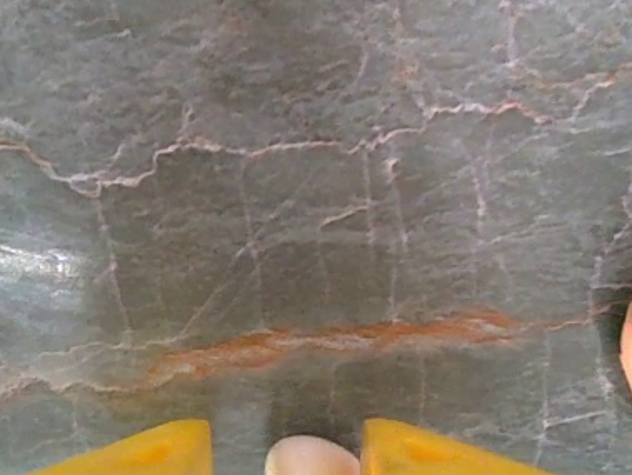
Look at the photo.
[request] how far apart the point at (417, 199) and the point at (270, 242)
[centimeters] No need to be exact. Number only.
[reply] 2
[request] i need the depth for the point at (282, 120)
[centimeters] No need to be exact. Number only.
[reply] 8
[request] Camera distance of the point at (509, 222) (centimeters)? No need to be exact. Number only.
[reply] 9
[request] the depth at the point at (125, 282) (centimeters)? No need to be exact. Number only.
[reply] 9
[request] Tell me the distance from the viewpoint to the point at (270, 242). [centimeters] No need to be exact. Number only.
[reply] 9
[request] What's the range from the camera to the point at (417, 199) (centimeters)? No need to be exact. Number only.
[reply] 9
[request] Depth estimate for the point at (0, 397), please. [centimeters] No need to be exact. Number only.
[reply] 9
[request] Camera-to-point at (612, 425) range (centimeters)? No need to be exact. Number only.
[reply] 10
